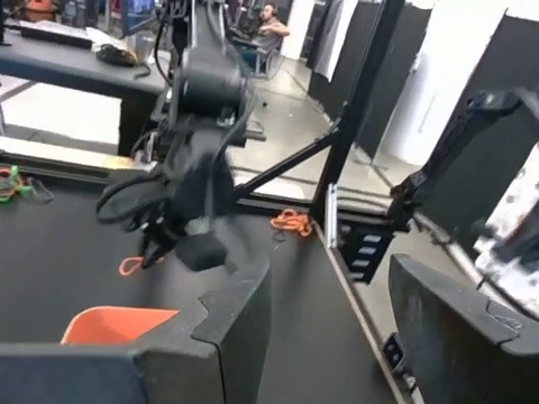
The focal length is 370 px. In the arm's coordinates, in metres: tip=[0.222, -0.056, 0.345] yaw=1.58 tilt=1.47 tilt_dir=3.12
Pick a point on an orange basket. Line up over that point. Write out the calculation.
Orange basket: at (108, 324)
Spot straight below the gripper: below the image
Error right in the image ≈ -0.159 m
Error up in the image ≈ 0.237 m
Image right, in the arm's axes = (cos(yaw), sin(yaw)) = (cos(1.58), sin(1.58)) = (-0.009, 1.000)
Image up, in the arm's axes = (-sin(yaw), cos(yaw)) = (-1.000, -0.009)
Move = error right * image right + error up * image up = -0.159 * (-0.009, 1.000) + 0.237 * (-1.000, -0.009) = (-0.236, -0.161) m
Goal = tip + move = (0.222, -0.056) + (-0.236, -0.161) = (-0.014, -0.217) m
Distance to move = sqrt((-0.236)^2 + (-0.161)^2) = 0.286 m
Lined up already (within 0.02 m)? 0.286 >= 0.02, so no
